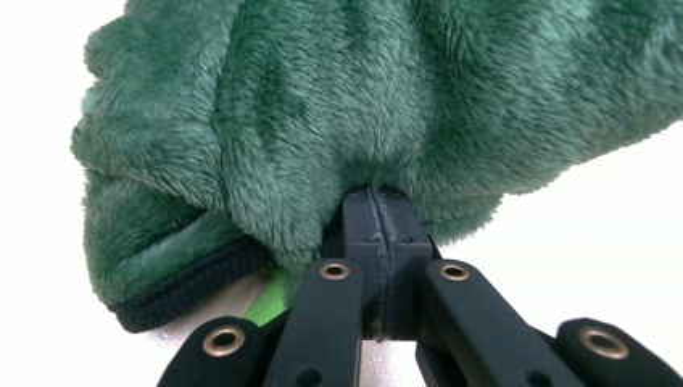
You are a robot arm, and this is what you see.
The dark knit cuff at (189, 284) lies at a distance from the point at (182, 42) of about 2.4 in.
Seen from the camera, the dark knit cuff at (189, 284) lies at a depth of 3.3 in.
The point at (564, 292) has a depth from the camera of 4.7 in.
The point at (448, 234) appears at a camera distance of 4.0 in.
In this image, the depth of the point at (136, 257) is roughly 3.4 in.
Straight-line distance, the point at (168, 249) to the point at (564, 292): 5.0 in.
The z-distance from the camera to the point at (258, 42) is 3.6 in.
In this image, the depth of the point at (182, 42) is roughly 3.6 in.
